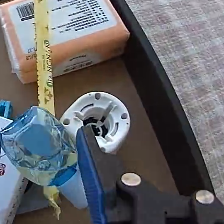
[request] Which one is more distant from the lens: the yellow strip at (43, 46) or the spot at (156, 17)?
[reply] spot at (156, 17)
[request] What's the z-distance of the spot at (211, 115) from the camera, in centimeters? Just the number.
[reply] 27.0
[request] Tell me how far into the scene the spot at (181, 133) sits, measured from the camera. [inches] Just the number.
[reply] 8.4
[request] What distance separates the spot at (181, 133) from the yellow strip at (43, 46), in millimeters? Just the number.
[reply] 135
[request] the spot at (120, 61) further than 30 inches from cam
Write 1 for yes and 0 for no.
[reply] 0
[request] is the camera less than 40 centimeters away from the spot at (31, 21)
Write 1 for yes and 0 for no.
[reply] 1
